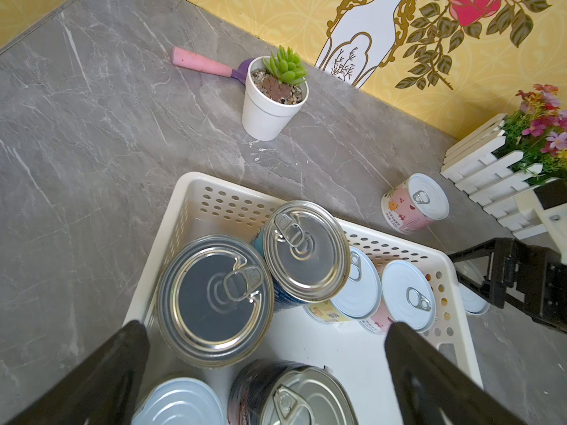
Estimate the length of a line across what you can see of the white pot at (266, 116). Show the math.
True size ≈ 7.4 cm
Edge pixels: (245, 90), (292, 117)
Apparent size = sqrt((292 - 245)^2 + (117 - 90)^2) = 54 px
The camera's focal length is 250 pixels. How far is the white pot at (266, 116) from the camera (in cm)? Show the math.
Distance = focal length * true size / apparent size = 250 * 7.4 / 54 = 34.3 cm
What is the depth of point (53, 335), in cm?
22.9
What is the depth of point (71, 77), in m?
0.352
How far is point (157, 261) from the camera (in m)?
0.197
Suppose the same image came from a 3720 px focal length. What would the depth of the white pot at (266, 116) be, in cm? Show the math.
Distance = focal length * true size / apparent size = 3720 * 7.4 / 54 = 509.8 cm
